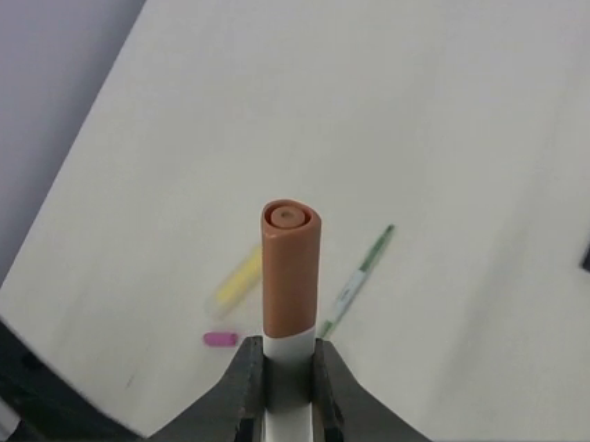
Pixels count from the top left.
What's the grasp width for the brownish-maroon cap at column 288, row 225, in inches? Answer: About 0.5 in.
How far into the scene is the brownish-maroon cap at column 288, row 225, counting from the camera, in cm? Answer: Roughly 11.5 cm from the viewpoint.
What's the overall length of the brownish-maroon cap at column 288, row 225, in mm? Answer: around 31 mm
